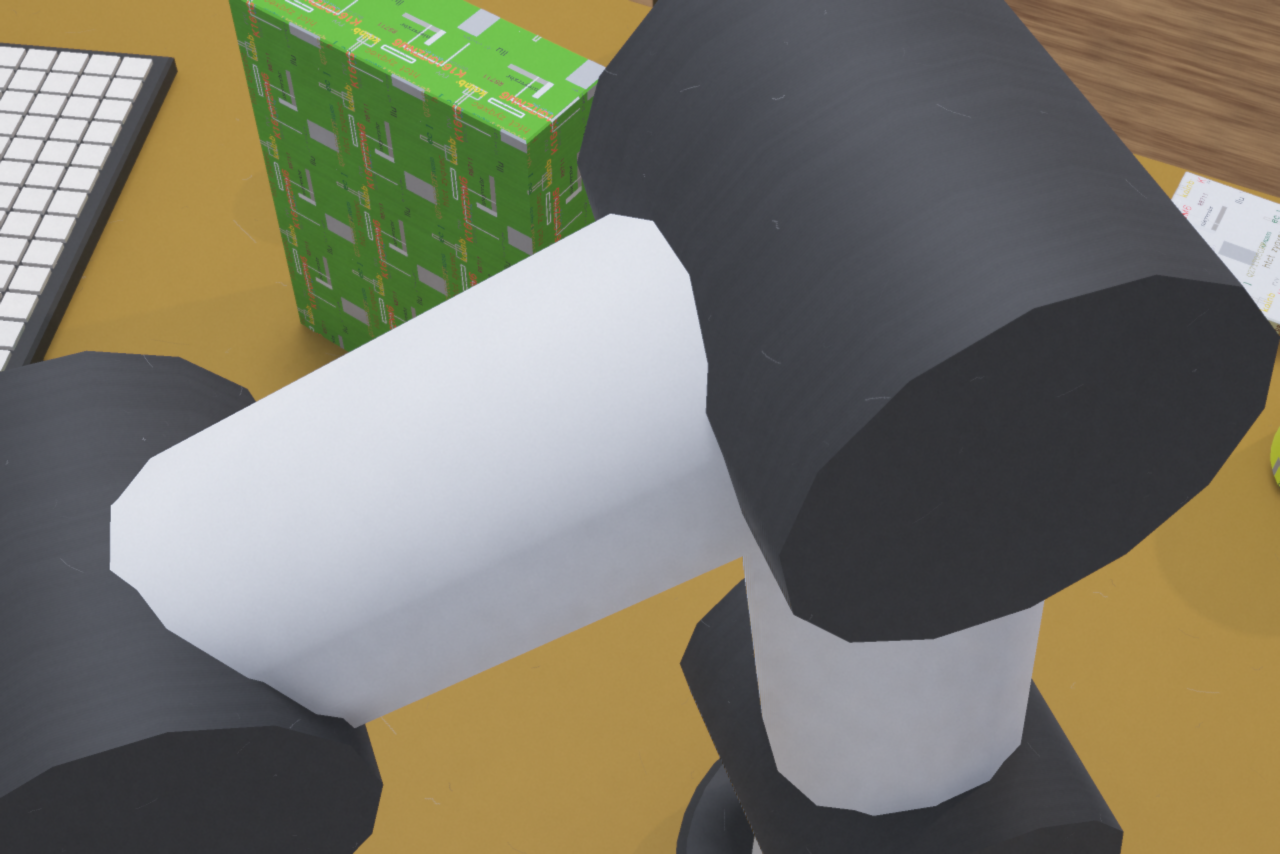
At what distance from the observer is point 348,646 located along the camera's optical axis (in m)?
0.359

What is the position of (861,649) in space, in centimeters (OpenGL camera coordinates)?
(5.5, -5.5, -40.4)

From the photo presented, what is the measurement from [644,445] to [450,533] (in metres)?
0.047

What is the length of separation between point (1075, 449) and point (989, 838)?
196mm

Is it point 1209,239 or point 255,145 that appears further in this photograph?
point 255,145

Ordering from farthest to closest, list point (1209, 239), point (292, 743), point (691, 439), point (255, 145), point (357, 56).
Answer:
point (255, 145), point (1209, 239), point (357, 56), point (292, 743), point (691, 439)

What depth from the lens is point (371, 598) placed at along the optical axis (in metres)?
0.352

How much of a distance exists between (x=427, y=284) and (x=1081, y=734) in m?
0.347

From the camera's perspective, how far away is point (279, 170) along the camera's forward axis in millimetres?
744

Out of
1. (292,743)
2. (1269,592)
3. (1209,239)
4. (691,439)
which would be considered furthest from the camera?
(1209,239)

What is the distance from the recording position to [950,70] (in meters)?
0.312

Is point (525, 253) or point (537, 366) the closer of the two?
point (537, 366)

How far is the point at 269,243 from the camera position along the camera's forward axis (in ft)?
2.854

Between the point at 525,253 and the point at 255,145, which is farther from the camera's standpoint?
the point at 255,145

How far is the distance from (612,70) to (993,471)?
0.396ft

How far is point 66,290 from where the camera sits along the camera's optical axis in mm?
833

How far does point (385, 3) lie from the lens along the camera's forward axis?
671 millimetres

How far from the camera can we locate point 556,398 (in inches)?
13.13

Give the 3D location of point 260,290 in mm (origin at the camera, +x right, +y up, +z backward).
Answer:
(-199, 71, -848)

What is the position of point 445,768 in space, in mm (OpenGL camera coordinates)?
(-81, -143, -676)

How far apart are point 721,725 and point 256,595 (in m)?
0.224

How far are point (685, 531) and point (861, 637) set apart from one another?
43 mm

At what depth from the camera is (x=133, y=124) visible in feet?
2.980
